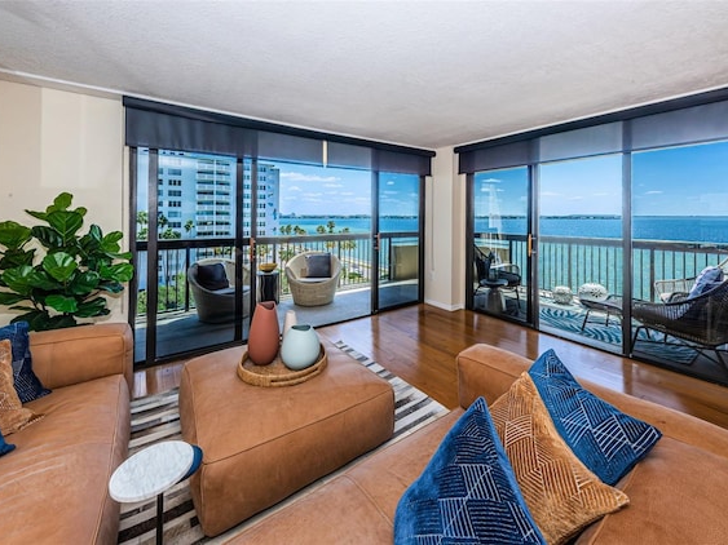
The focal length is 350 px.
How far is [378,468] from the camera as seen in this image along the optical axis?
119cm

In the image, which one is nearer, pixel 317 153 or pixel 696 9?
pixel 696 9

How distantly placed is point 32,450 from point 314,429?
3.34ft

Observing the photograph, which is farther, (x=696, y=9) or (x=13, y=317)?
(x=13, y=317)

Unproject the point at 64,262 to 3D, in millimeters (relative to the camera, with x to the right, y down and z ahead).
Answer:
(-1834, -58, 2192)

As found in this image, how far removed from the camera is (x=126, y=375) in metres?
2.07

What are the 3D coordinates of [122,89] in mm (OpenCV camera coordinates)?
(-1821, -1382, 2687)

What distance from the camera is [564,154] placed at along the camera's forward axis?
342 cm

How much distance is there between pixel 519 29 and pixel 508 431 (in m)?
1.96

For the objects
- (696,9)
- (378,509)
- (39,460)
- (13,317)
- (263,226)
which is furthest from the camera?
(263,226)

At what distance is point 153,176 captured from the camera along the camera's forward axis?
119 inches

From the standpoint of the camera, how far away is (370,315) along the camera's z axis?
4.56m

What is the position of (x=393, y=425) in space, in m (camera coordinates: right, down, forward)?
(0.17, 0.85, 1.90)

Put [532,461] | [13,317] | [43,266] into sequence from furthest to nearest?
1. [13,317]
2. [43,266]
3. [532,461]

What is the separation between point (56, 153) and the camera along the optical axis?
2.69 meters

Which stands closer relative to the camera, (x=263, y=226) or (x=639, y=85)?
(x=639, y=85)

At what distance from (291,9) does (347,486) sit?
204 centimetres

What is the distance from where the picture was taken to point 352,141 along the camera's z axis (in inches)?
158

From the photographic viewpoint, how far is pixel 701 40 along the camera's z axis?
1857mm

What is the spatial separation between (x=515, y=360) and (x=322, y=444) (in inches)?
37.3

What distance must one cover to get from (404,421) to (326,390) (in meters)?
0.70

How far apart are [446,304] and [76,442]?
164 inches

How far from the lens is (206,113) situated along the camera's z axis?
307cm
